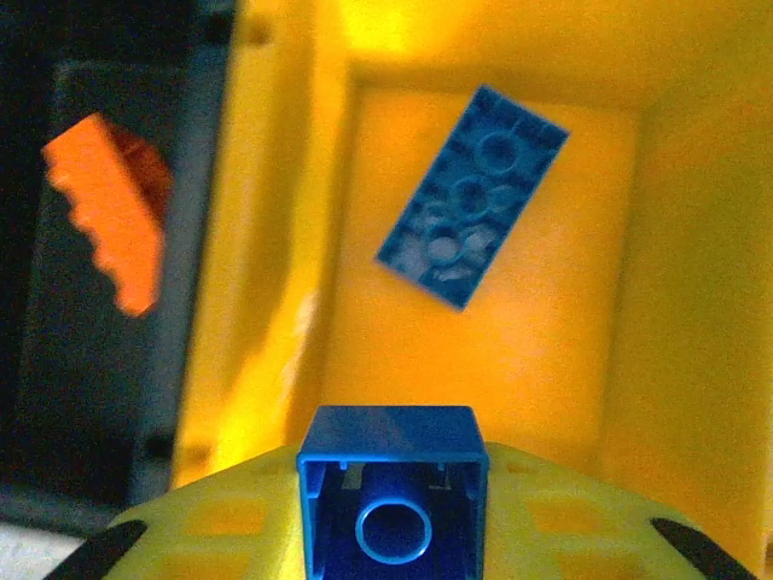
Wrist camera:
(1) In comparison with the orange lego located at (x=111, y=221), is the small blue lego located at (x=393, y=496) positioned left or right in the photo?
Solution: Right
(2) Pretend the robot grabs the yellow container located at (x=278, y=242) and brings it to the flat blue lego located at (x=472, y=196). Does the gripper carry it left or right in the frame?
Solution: Right
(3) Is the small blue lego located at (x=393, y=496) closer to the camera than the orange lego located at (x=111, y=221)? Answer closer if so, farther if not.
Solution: Closer
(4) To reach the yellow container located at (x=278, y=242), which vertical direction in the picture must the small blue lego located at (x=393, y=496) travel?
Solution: Up
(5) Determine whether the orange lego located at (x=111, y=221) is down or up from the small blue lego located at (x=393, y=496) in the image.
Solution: Up
